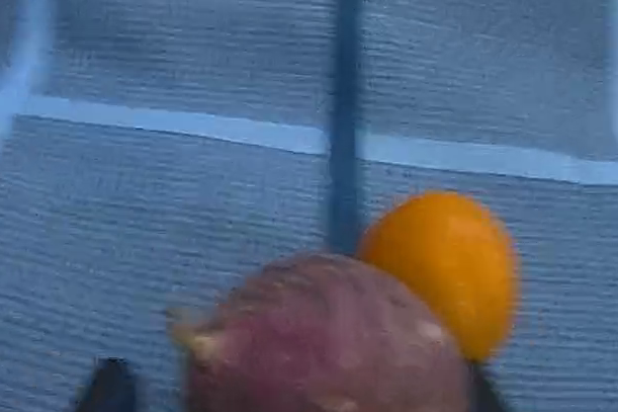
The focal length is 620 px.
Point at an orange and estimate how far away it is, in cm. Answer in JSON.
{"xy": [441, 268], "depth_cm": 12.1}
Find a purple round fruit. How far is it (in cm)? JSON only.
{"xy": [326, 404], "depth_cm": 8.5}
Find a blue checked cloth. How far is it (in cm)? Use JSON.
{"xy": [128, 38], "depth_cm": 18.9}
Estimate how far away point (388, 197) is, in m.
0.170
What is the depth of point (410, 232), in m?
0.126
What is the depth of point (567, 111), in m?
0.191
